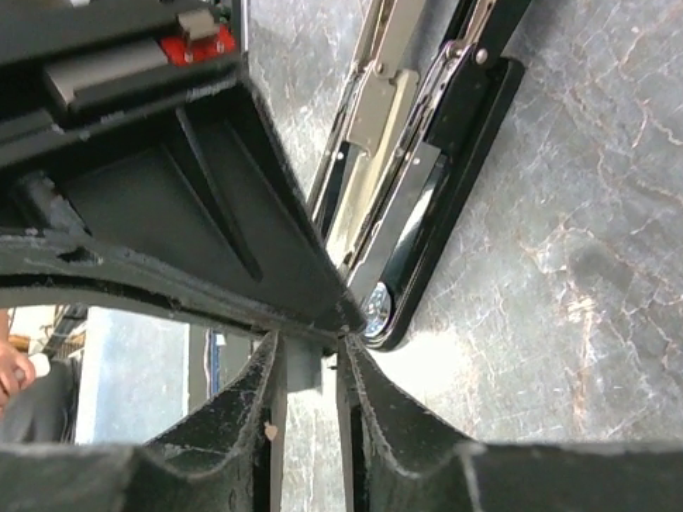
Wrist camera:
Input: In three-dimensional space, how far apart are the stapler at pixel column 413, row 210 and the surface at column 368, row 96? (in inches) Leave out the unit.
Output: 3.0
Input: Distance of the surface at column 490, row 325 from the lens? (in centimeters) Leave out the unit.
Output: 23.4
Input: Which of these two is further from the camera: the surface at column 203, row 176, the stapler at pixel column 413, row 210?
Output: stapler at pixel column 413, row 210
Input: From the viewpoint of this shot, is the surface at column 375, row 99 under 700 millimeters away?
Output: yes
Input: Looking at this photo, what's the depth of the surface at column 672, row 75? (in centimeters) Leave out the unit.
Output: 19.3
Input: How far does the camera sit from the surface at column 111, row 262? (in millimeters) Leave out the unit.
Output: 123
